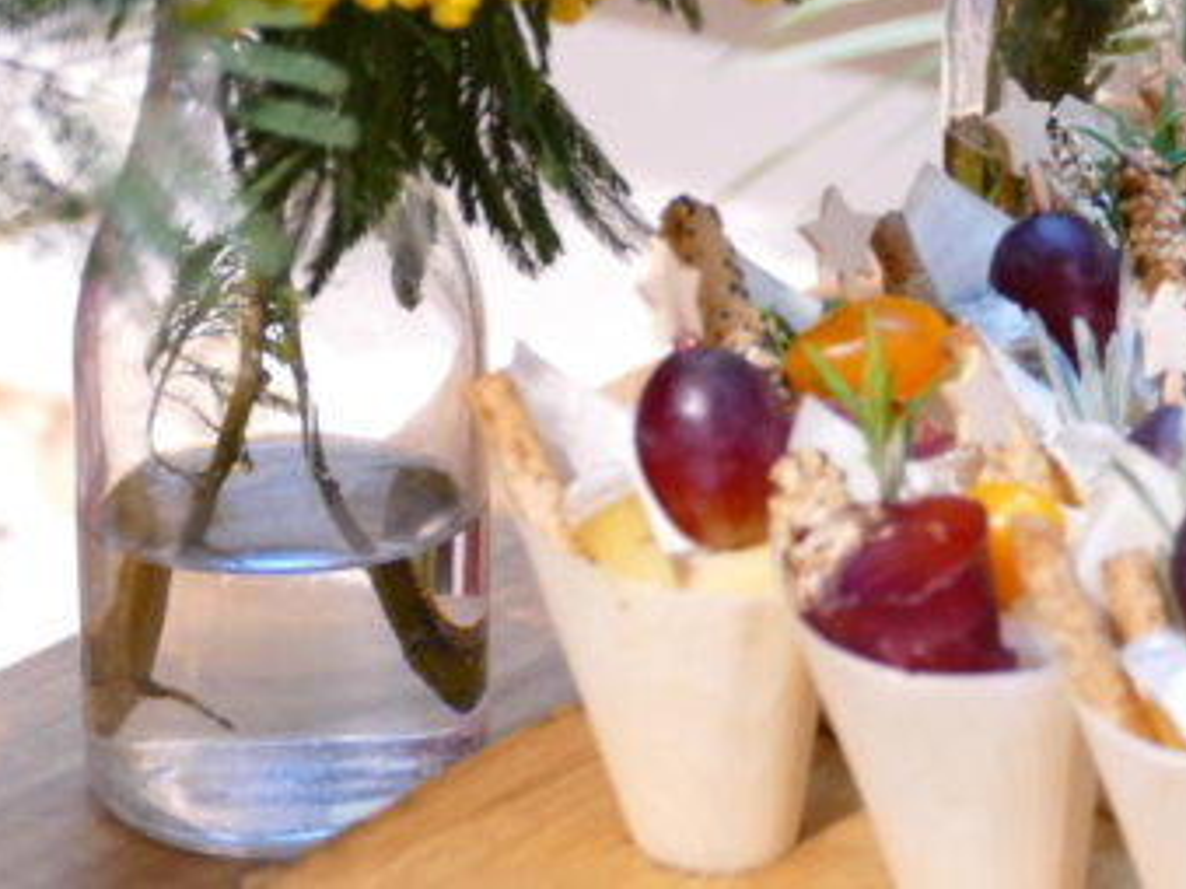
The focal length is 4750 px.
the glass vase near (267, 498) how wide
[A] 0.07 m
[B] 0.14 m
[C] 0.03 m

A

Ignoring perspective, which is bigger, the glass vase near (267, 498) or the food in paper cone near (669, 579)?
[A] the glass vase
[B] the food in paper cone

A

Any idea how wide the seeded cracker near (1079, 631) is? No need to be exact.

0.01 m.

the red grape near (711, 442) broader than 0.011 m
[A] No
[B] Yes

B

